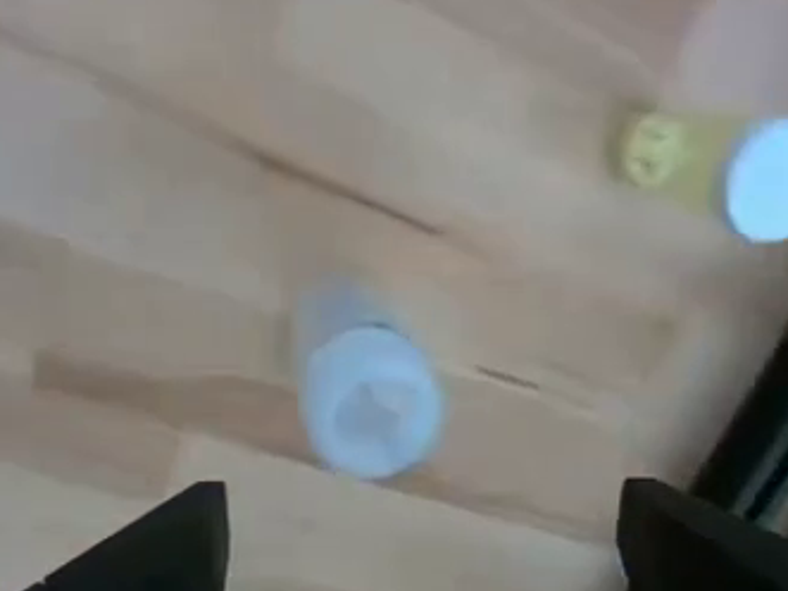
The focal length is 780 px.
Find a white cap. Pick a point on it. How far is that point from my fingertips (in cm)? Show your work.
Where the fingertips would meet: pixel (443, 520), depth ≈ 10.9 cm
White cap: pixel (784, 165), depth ≈ 16.8 cm
Ahead = object depth − fingertip depth = 16.8 − 10.9 = 5.9 cm
Right of the fingertips ≈ 8.1 cm
Down from the fingertips ≈ -6.7 cm
Distance = √(ahead² + right² + down²) = √(5.9² + 8.1² + (-6.7)²) = 12.1 cm
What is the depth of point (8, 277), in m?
0.213
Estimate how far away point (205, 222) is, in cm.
21.5
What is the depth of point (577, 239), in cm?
23.2
